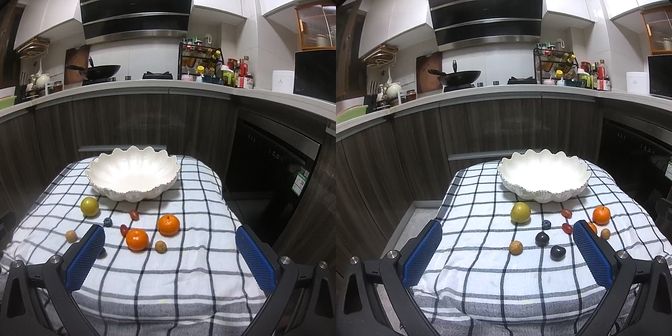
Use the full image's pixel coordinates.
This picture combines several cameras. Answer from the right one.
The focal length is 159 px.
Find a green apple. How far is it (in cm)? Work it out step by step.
Position in the image: (520, 212)
Edges: (520, 201), (520, 223)
Span in pixels = 223 - 201 = 22 px
True span: about 4.9 cm
Distance = focal length * true span / span in pixels = 159 * 4.9 / 22 = 35.4 cm
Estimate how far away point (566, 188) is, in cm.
46.4
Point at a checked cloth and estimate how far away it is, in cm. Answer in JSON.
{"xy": [483, 274], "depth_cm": 24.1}
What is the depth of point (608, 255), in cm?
6.3
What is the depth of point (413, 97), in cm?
113.9
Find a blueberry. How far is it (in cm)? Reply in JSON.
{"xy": [546, 224], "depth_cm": 33.3}
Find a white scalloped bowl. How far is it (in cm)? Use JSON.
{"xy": [544, 175], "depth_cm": 54.9}
